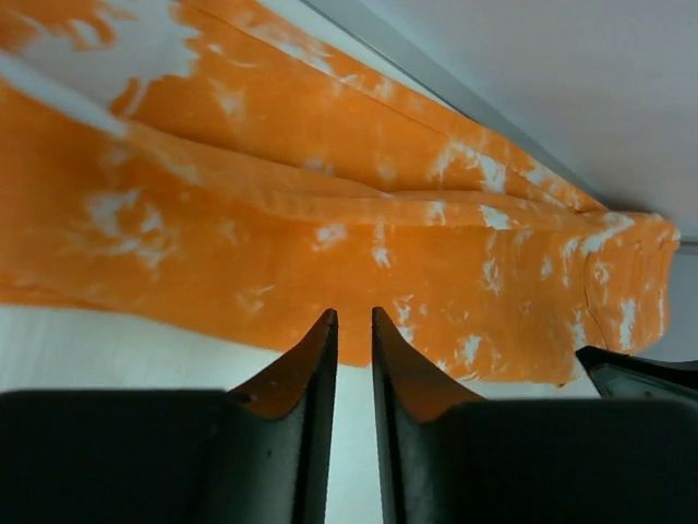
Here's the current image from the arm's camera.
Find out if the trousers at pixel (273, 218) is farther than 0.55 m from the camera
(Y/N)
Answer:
N
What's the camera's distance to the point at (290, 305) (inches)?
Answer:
About 9.2 in
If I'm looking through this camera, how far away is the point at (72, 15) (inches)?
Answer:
About 6.7 in
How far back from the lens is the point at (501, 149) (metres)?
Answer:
About 0.374 m
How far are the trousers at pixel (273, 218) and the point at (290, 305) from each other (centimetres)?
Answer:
About 4.7 cm
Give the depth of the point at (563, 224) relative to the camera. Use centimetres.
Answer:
About 45.4 cm
